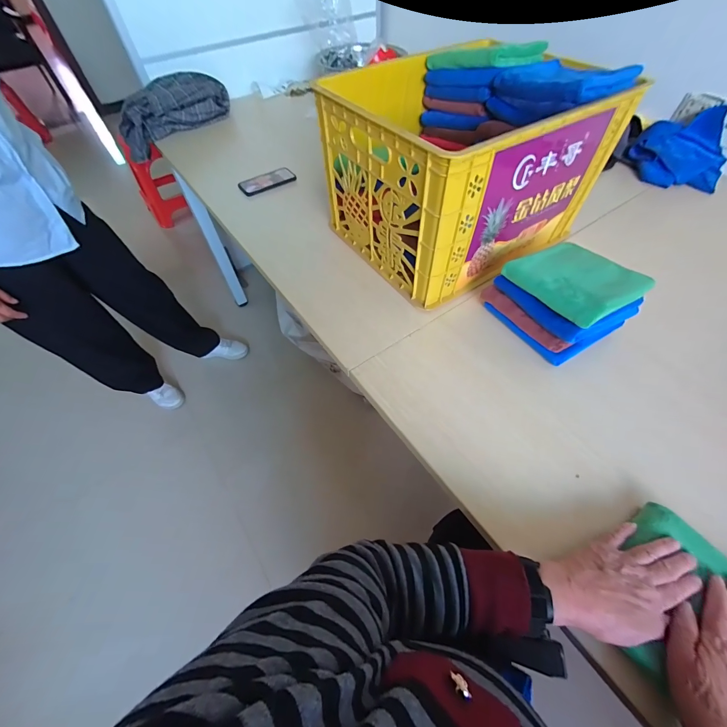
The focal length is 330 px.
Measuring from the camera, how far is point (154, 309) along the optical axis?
124.1cm

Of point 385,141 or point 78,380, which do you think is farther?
point 78,380

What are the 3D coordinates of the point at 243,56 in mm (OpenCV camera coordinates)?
(-531, -1360, 1450)

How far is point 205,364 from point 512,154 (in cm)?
149.5

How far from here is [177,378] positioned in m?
1.543

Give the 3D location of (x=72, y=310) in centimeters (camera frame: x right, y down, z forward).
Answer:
(-85.1, -15.4, 95.9)

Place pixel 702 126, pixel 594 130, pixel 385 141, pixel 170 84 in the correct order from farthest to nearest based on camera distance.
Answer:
1. pixel 170 84
2. pixel 702 126
3. pixel 594 130
4. pixel 385 141

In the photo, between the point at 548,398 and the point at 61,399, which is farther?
the point at 61,399

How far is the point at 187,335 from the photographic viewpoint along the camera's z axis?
1.411 metres

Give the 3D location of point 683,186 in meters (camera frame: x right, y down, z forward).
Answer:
(0.937, -0.517, 0.959)

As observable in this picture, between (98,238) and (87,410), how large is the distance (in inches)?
41.04

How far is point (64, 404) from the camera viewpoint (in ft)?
5.134

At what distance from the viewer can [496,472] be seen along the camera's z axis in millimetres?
470

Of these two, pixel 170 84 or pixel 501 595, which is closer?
pixel 501 595

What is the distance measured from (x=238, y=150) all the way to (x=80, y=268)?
2.987 ft

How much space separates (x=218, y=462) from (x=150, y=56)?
178.7 centimetres

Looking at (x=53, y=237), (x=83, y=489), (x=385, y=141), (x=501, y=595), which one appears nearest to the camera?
(x=501, y=595)

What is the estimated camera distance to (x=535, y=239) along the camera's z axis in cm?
72.7

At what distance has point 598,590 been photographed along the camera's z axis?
328 mm

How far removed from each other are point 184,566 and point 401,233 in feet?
5.743

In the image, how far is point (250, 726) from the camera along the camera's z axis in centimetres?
13.1

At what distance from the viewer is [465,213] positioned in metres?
0.514

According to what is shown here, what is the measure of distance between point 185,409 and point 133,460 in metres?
0.343
